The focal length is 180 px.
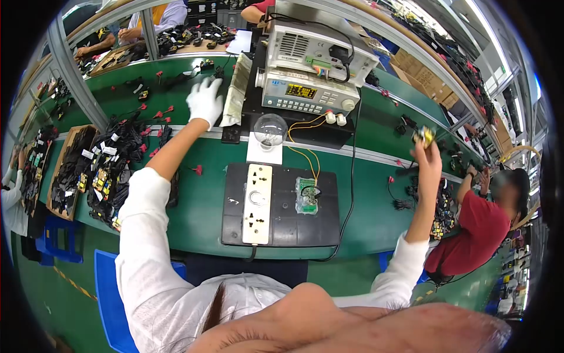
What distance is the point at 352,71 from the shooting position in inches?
12.35

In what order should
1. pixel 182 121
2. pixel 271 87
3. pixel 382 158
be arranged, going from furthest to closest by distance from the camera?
pixel 382 158 > pixel 182 121 > pixel 271 87

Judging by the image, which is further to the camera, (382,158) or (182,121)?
(382,158)

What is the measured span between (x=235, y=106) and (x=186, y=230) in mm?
366

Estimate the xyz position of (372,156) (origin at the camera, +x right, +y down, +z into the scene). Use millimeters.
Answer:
(319, -90, 549)

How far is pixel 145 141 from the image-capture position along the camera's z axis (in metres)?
0.410

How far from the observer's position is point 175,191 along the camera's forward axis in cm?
39.9

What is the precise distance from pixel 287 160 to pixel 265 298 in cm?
31.7

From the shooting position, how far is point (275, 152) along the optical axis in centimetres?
44.9

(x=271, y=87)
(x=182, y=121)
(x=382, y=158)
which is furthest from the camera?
(x=382, y=158)

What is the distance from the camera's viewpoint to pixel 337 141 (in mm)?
517

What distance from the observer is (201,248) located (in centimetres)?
41.3

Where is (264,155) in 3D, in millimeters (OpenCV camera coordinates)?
(-35, -69, 437)

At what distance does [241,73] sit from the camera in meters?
0.527

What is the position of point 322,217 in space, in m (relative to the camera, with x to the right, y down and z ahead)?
(0.106, 0.082, 0.421)

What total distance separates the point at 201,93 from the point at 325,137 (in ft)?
1.214

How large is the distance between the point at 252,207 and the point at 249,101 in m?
0.249

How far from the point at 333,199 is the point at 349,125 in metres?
0.209

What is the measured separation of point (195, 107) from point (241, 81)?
201mm

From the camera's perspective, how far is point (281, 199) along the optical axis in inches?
16.37

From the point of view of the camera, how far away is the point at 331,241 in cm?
41.2
